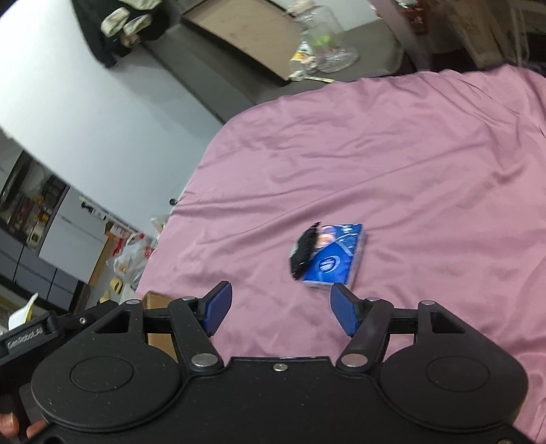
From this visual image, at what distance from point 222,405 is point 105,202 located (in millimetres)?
1514

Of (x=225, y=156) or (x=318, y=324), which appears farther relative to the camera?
(x=225, y=156)

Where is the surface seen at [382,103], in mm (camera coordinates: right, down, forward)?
(158, -188, 337)

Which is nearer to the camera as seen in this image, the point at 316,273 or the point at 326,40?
the point at 316,273

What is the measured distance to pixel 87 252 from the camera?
201.6 cm

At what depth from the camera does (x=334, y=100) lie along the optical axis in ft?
1.385

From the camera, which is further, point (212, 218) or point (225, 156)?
point (225, 156)

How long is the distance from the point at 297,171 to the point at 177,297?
30.3 centimetres

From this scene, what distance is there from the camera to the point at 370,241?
0.843 ft

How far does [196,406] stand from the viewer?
41 millimetres

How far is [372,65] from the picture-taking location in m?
0.477

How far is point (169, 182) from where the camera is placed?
1.465 m

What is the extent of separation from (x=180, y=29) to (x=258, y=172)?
0.571 m

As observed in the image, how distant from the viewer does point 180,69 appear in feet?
4.138

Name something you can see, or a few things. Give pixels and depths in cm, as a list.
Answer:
- blue tissue pack [336, 256]: 24.7 cm

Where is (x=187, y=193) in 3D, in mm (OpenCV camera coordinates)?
(-228, -82, 598)

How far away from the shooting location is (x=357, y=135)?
1.145 feet

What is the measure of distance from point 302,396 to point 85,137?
5.073 feet
